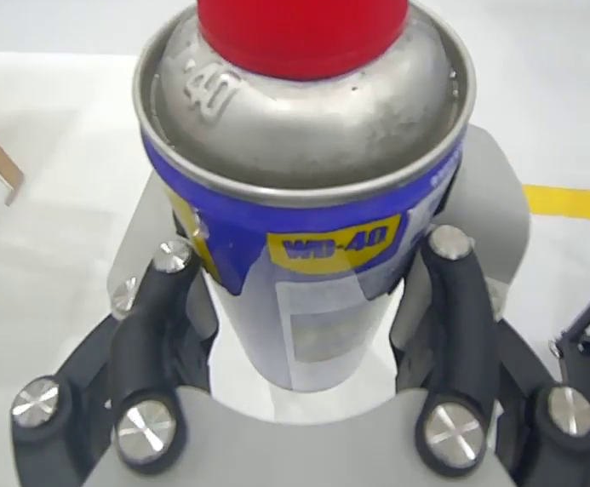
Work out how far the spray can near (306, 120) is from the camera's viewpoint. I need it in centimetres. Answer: 6.1
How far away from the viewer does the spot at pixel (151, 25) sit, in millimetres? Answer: 1867
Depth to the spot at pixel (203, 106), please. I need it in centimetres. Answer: 6.4
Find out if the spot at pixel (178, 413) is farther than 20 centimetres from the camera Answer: No.
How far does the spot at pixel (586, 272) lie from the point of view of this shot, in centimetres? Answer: 94.5
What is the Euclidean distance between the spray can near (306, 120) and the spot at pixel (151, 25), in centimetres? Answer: 221.3
